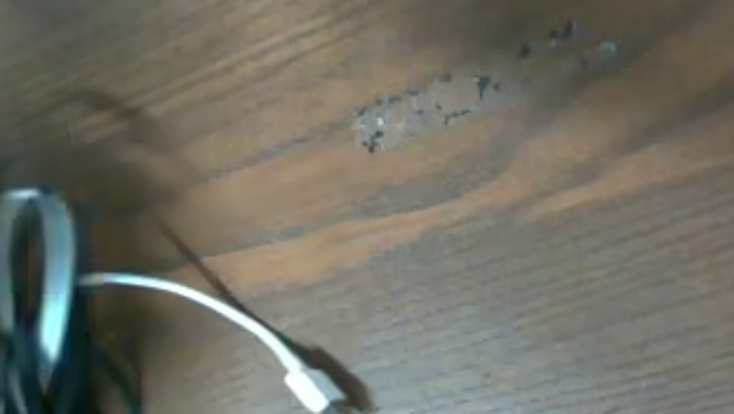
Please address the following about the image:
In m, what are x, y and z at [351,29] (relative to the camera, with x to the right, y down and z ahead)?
(-0.007, -0.060, 0.269)

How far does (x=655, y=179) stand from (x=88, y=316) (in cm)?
19.8

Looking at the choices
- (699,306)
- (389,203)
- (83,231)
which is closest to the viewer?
(699,306)

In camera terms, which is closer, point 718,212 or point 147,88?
point 718,212

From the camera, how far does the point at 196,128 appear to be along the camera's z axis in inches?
10.93

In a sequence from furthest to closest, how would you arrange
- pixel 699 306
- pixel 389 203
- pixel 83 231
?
1. pixel 83 231
2. pixel 389 203
3. pixel 699 306

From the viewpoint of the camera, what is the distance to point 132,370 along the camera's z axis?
0.273 m

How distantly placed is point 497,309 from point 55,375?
6.02 inches

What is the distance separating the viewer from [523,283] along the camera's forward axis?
0.250 metres

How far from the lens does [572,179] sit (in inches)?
9.87

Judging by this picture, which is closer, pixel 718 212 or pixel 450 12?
pixel 718 212

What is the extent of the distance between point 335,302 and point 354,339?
0.046 feet

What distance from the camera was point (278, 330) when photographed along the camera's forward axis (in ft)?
0.866

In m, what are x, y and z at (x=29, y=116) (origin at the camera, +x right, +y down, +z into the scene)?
(-0.136, -0.038, 0.293)

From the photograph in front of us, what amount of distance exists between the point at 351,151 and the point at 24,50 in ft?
0.474

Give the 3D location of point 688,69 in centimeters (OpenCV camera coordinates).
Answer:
(9.1, -3.9, 24.8)

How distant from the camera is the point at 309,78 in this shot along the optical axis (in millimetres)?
271

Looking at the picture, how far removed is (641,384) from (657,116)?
79 mm

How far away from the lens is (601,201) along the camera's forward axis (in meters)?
0.248

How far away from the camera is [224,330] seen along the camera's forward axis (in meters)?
0.268

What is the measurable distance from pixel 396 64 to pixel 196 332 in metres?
0.116

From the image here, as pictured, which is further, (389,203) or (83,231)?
(83,231)

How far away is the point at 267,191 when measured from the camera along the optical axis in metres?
0.270
